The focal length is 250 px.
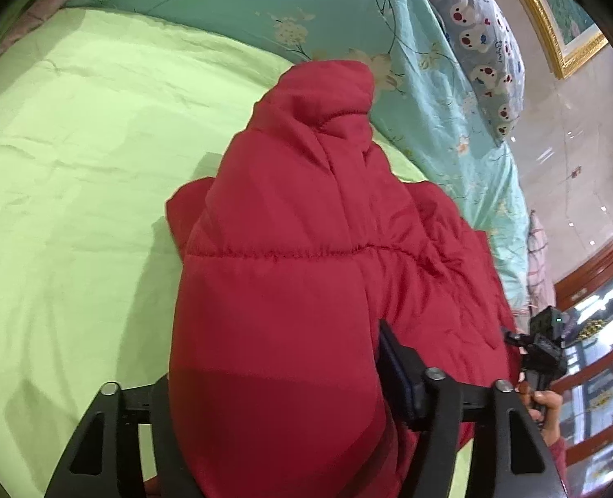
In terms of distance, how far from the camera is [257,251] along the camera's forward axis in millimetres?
83

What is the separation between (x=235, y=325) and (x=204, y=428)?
1.34 inches

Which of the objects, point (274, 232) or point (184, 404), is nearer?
point (184, 404)

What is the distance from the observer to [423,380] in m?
0.067

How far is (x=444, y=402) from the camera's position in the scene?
56 millimetres

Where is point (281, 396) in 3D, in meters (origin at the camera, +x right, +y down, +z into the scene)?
(-0.007, 0.041, 0.061)

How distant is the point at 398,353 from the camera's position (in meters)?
0.082

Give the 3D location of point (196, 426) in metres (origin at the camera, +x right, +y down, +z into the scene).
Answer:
(-0.032, 0.052, 0.055)

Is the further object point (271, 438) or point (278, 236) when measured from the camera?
point (278, 236)

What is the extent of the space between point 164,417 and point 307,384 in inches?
1.75

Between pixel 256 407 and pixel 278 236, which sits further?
pixel 278 236

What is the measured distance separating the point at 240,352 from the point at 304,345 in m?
0.019

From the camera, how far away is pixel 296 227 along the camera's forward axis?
91 mm

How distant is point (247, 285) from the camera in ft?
0.250

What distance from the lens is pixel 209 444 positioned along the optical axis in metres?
0.051

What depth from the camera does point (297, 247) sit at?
0.290ft

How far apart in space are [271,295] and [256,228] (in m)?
0.025

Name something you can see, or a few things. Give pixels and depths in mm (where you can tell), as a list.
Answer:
- cartoon-print pillow (483,54)
- red quilted puffer jacket (300,234): 91 mm
- teal floral quilt (444,104)
- light green bed sheet (76,165)
